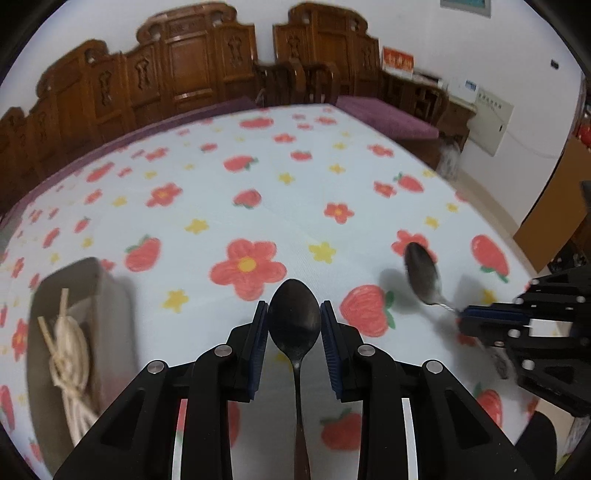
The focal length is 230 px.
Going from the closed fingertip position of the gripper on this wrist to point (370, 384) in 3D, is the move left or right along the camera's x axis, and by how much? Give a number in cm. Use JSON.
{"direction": "right", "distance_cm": 2.5}

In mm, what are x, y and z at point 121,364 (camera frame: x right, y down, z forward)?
(-130, 85, 118)

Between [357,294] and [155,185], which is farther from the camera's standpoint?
[155,185]

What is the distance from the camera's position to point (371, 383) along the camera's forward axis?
0.204ft

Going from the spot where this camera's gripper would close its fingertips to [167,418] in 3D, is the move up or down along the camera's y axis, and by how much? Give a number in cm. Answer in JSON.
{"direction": "down", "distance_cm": 2.0}

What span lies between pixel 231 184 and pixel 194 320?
0.19 m

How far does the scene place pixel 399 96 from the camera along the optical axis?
102.6cm

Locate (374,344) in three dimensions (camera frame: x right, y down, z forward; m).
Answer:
(0.065, 0.077, 0.168)

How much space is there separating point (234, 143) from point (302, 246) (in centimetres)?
27.8

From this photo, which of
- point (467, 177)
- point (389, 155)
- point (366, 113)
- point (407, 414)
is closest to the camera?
point (407, 414)

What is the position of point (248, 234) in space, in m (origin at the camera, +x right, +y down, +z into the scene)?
(-0.049, -0.018, 0.238)

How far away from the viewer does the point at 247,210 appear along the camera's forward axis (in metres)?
0.26

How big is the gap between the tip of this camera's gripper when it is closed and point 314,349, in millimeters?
56

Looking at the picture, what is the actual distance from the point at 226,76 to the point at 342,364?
127.1 cm

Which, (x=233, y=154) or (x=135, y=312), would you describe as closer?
(x=135, y=312)

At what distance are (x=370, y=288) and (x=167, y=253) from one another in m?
0.21

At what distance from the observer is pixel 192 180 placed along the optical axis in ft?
0.99

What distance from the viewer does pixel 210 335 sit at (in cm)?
16.8

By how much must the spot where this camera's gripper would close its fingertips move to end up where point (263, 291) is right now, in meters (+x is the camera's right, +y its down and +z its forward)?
(-0.027, 0.001, 0.066)

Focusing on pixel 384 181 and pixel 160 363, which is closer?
pixel 160 363

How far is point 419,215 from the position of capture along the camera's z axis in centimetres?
27.2

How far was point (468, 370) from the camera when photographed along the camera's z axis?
0.14 meters

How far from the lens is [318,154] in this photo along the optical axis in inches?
14.03

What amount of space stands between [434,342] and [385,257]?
0.331ft

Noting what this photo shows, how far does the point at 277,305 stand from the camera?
117 millimetres

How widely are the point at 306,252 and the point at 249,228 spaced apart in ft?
0.23

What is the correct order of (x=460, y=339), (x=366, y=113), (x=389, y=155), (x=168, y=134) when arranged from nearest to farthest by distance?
(x=460, y=339)
(x=389, y=155)
(x=168, y=134)
(x=366, y=113)
